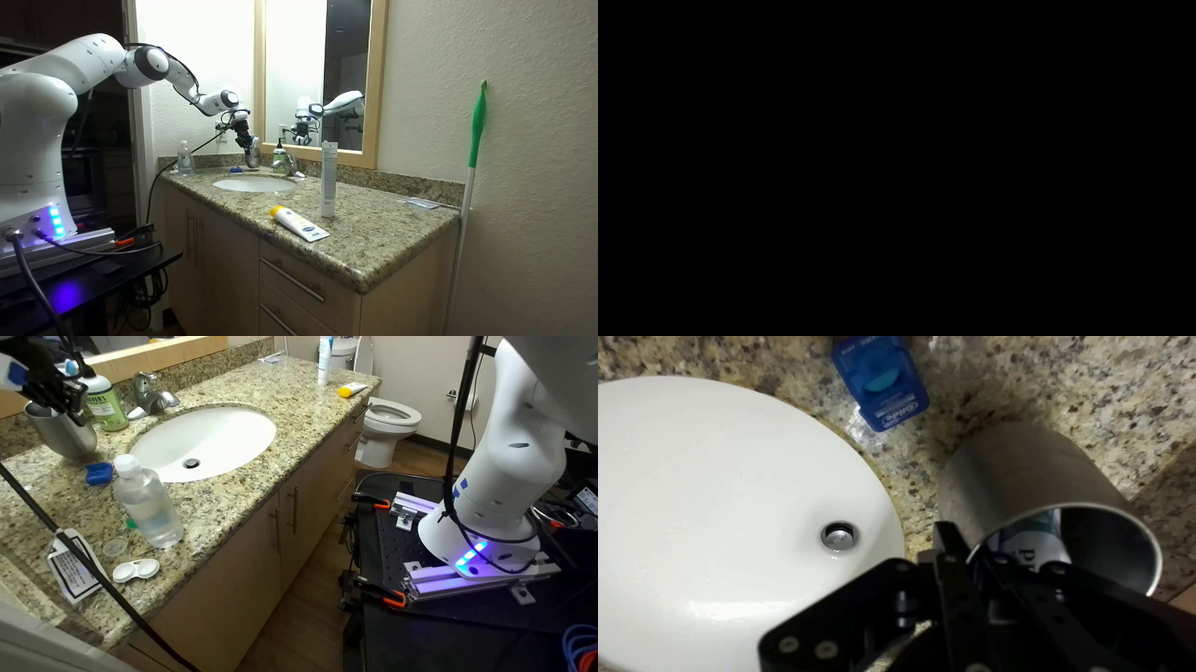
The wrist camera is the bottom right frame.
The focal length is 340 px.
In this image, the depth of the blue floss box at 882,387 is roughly 200 millimetres.
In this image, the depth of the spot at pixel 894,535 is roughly 289 millimetres.
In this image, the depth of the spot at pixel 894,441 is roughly 238 millimetres.
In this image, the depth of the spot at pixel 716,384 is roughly 206 millimetres.
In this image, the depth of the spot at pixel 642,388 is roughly 206 millimetres.
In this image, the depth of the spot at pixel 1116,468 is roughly 270 millimetres.
